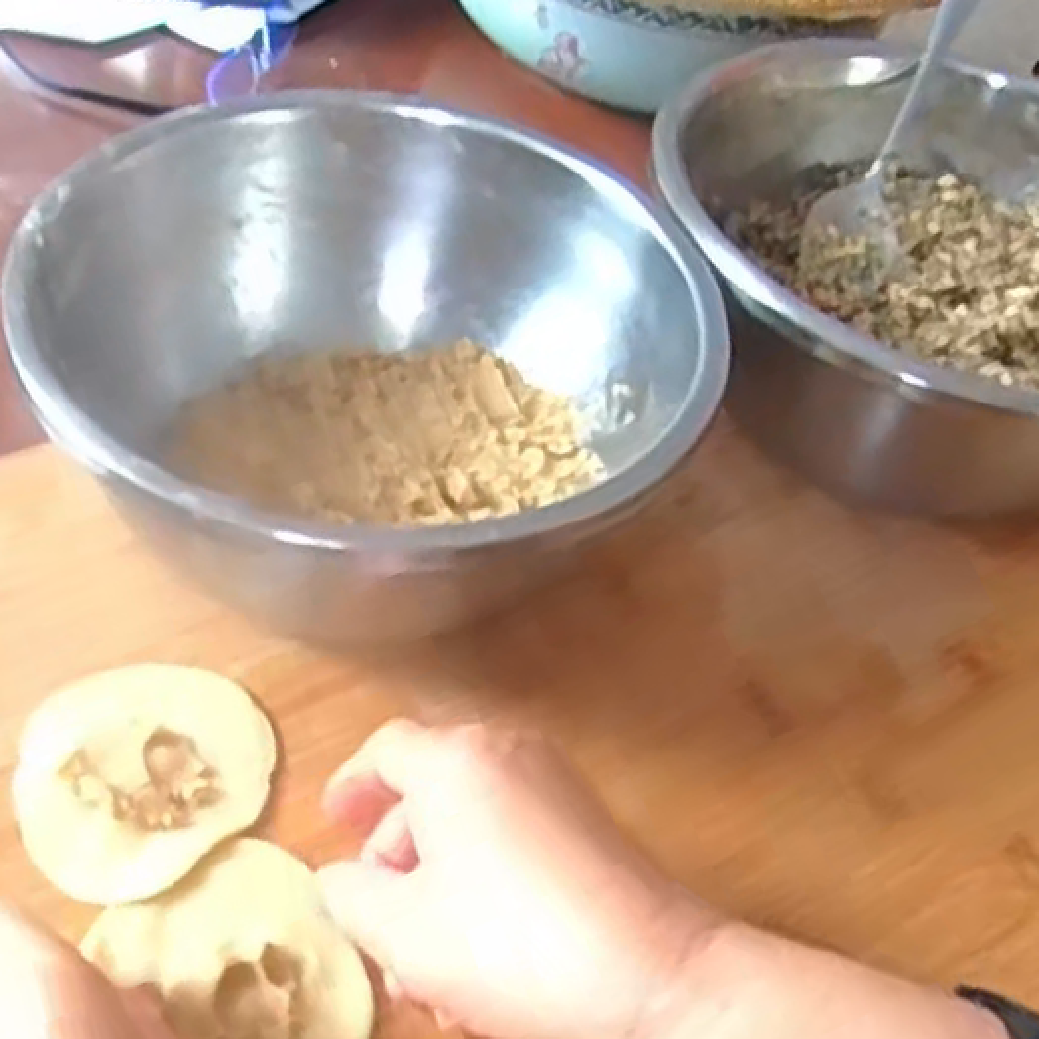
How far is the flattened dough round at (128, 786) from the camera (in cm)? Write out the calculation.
Edges: (11, 784), (273, 784)
True span: about 8.1 cm
Span in the image = 273 - 11 = 262 px
Focal length: about 1280 px
Depth = focal length * true span / span in the image = 1280 * 8.1 / 262 = 39.6 cm
